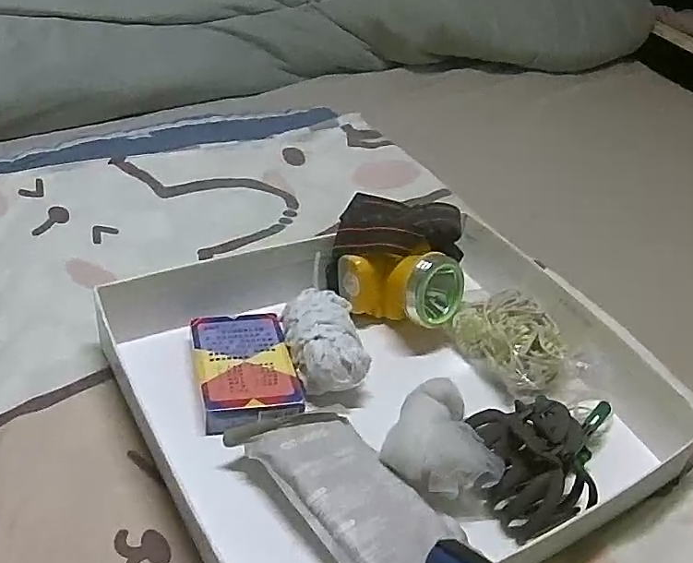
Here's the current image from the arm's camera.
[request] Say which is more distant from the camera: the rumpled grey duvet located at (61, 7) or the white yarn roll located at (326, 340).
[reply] the rumpled grey duvet
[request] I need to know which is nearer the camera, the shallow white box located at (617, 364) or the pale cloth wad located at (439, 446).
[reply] the pale cloth wad
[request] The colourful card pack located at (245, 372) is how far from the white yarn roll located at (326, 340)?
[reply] around 0.053 m
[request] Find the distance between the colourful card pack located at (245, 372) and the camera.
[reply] around 0.413 m
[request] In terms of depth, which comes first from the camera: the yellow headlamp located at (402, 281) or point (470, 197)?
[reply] the yellow headlamp located at (402, 281)
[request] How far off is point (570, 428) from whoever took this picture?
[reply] around 0.375 m
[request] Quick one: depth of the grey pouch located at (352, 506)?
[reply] around 0.337 m
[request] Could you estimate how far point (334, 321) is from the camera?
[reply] around 0.430 m
